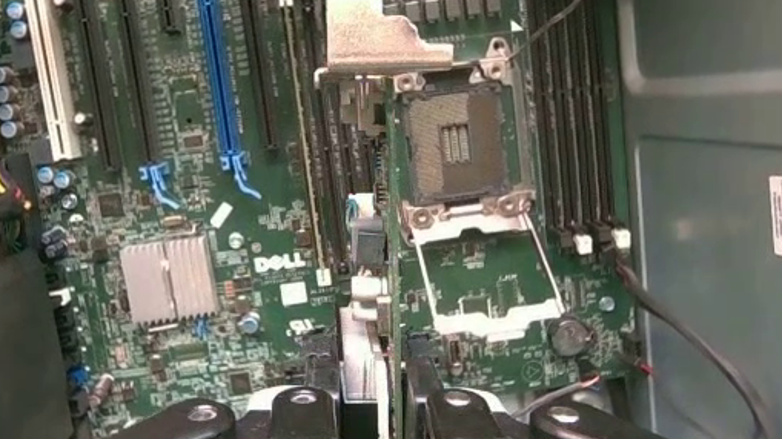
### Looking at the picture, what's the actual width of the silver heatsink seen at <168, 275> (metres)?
0.044 metres.

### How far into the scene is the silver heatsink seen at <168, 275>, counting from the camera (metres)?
0.309 metres.

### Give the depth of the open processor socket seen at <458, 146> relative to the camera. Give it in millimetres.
316 millimetres.

